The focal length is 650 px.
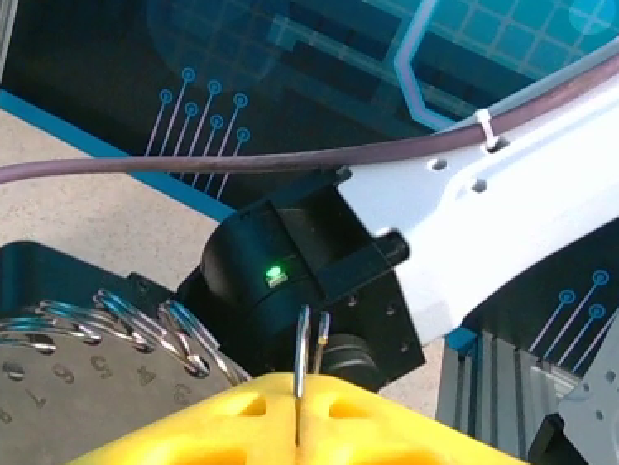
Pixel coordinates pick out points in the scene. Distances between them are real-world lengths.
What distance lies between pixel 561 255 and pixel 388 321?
56.9 cm

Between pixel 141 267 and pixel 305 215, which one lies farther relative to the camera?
pixel 141 267

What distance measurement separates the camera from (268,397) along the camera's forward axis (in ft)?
0.28

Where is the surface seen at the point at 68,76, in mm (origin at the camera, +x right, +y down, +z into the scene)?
(-316, -204, 820)

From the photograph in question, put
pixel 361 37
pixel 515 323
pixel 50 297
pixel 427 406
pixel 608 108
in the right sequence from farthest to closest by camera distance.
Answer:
pixel 515 323
pixel 361 37
pixel 427 406
pixel 608 108
pixel 50 297

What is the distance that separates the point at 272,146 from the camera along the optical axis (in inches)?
30.87

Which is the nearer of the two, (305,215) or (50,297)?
(50,297)

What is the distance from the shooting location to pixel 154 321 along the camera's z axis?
8.10 inches

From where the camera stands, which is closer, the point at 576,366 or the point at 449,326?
the point at 449,326

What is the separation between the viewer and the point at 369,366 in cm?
22.1

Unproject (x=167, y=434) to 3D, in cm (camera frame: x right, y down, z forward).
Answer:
(-1.6, 2.3, 7.4)

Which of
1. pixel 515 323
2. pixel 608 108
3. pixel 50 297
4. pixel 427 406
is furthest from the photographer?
pixel 515 323

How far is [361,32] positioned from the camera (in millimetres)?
704

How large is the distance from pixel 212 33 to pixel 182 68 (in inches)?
2.36

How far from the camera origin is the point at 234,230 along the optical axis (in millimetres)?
253

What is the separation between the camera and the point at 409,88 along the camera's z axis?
716 millimetres

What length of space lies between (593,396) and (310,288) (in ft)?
0.92

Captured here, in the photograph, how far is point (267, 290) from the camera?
0.23 m

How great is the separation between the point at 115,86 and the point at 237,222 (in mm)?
624

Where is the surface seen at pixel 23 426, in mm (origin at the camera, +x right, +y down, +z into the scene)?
(-84, 57, 192)

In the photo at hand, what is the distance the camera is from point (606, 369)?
410 mm

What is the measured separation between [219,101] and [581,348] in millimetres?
521

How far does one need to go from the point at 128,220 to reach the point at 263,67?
238 mm
